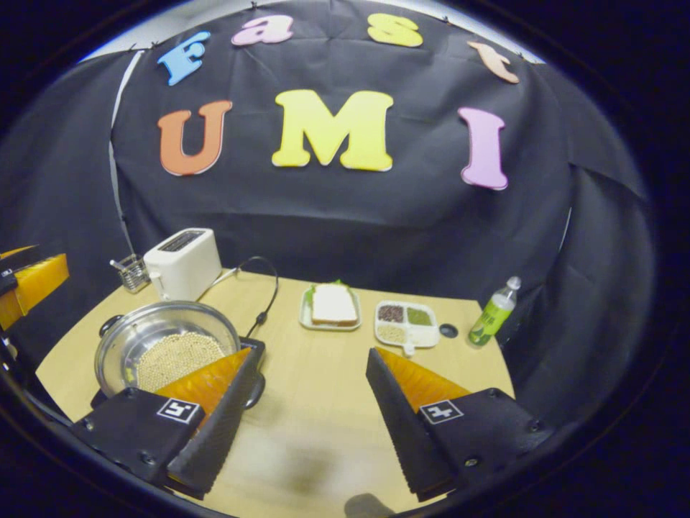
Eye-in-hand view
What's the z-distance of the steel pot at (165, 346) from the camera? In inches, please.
around 11 inches

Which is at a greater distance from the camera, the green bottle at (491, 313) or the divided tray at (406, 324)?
the divided tray

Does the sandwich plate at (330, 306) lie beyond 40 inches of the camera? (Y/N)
N

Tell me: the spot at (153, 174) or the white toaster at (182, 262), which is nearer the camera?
the white toaster at (182, 262)

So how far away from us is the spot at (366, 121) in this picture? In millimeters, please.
around 574 millimeters

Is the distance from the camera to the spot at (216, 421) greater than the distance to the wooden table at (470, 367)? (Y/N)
N

